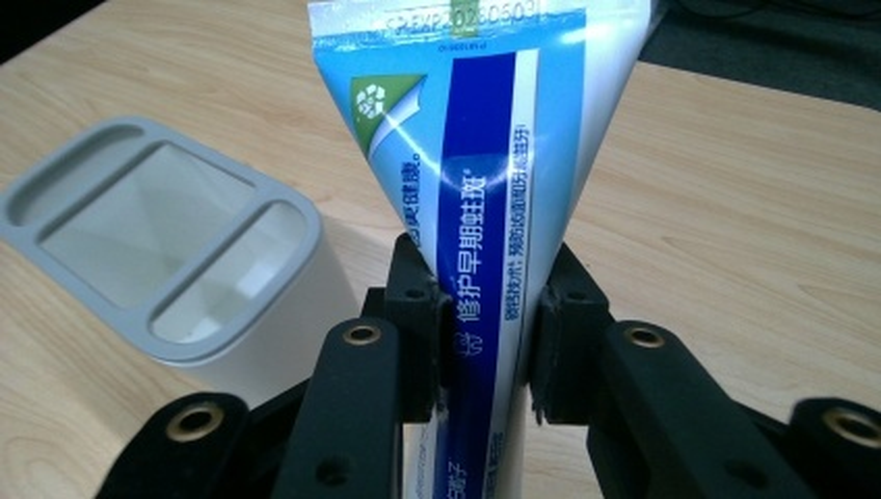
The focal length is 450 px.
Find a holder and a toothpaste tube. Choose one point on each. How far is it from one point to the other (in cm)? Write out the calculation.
Holder: pixel (165, 250), depth ≈ 20.6 cm
Toothpaste tube: pixel (489, 208), depth ≈ 7.7 cm
Difference across the image ≈ 13.5 cm
Depth difference = 20.6 − 7.7 = 12.9 cm
Straight-line distance = √(difference across the image² + depth difference²) = √(13.5² + 12.9²) = 18.7 cm
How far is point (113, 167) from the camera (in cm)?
20.6
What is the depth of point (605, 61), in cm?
7.3
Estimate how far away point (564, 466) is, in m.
0.217
